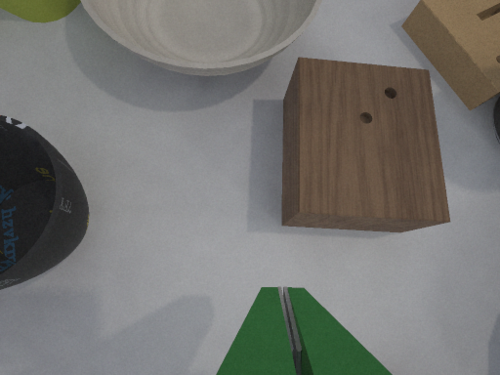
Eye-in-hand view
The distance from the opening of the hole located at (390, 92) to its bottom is 0.4 cm.
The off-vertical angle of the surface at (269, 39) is 49 deg.
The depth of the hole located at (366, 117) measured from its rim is 0.4 cm.
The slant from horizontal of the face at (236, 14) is 0 deg.
